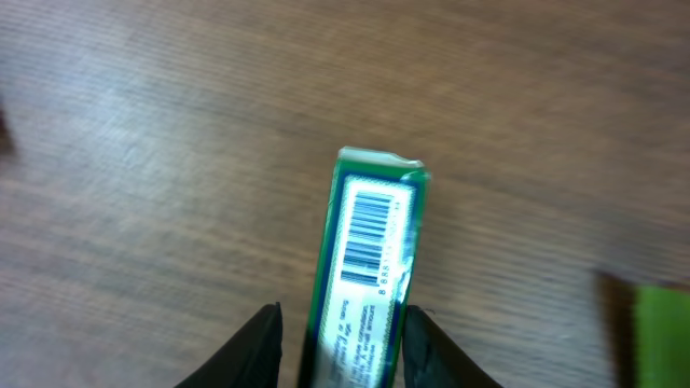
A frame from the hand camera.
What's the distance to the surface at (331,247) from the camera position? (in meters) 0.085
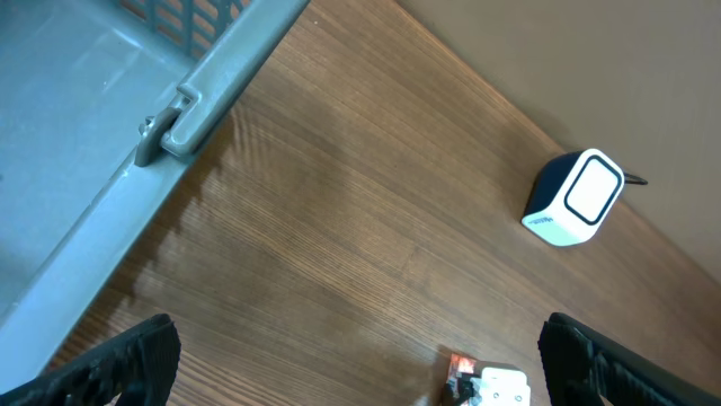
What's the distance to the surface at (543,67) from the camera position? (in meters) 0.492
